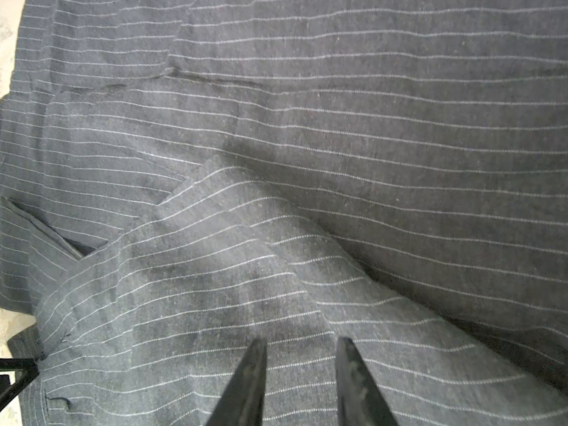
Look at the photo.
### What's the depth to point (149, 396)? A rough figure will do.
Roughly 0.21 m from the viewpoint.

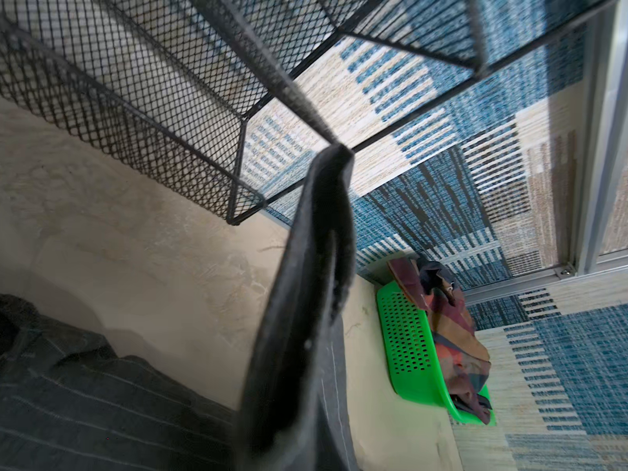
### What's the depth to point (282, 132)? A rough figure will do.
Roughly 0.31 m from the viewpoint.

